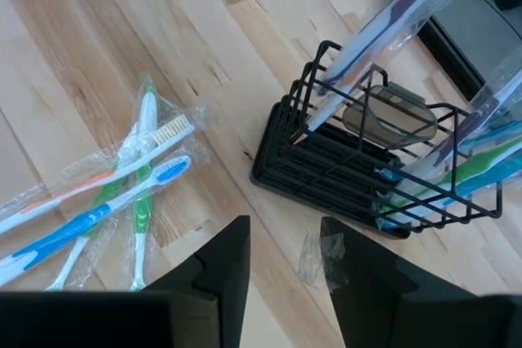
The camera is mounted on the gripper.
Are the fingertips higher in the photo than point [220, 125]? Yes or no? No.
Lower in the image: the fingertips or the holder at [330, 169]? The fingertips are lower in the image.
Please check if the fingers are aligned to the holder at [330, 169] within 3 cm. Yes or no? No
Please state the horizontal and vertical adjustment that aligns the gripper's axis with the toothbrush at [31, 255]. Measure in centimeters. Move 15.3 cm left and 6.1 cm down.
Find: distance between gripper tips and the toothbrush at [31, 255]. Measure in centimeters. 18.0 cm in a straight line.
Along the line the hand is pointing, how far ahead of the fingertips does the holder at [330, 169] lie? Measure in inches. 4.7 in in the pointing direction.
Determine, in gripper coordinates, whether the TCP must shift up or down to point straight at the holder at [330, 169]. The gripper should go down.
